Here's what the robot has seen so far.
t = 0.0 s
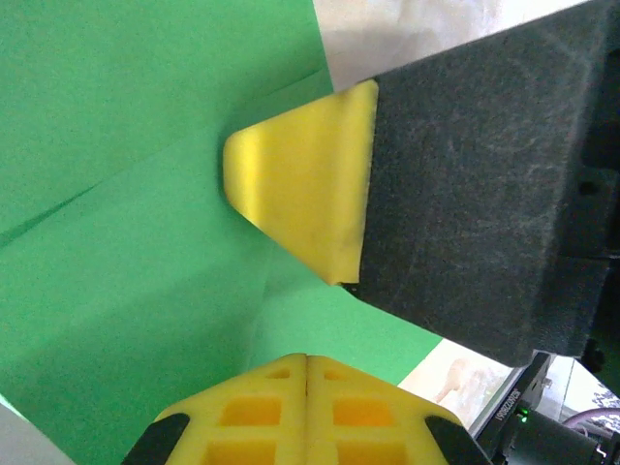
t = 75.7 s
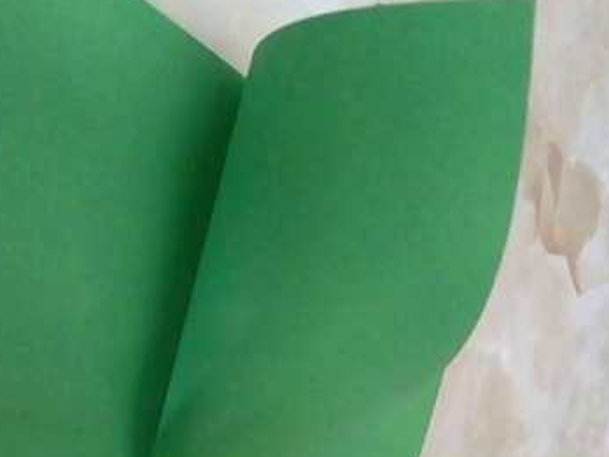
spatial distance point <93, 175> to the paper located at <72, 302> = 0.012 m
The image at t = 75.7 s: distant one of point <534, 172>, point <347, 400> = point <534, 172>
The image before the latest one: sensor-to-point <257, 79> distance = 0.087 m
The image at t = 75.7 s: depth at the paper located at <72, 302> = 0.066 m
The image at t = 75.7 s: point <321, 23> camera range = 0.066 m
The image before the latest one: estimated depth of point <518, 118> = 0.053 m
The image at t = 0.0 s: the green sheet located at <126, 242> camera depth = 0.076 m
